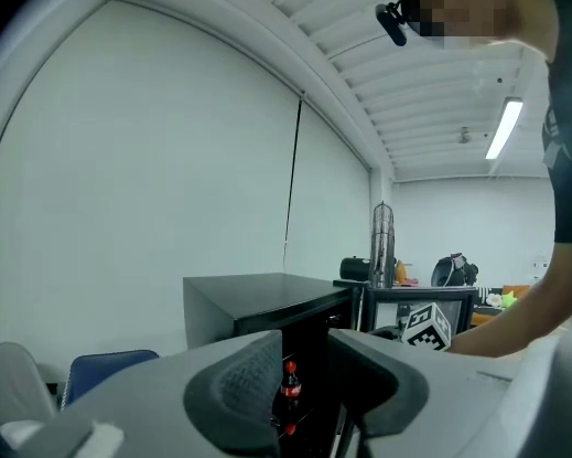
Q: How much farther from the viewer is the bottle at (290,386) than the fridge at (241,298)? [centimeters]
A: 5.0 centimeters
Q: How much distance separates the camera from the surface at (189,246)? [centimeters]
A: 75.6 centimeters
Q: Check which of the surface at (401,300) and the surface at (403,268) is farther from the camera.
A: the surface at (403,268)
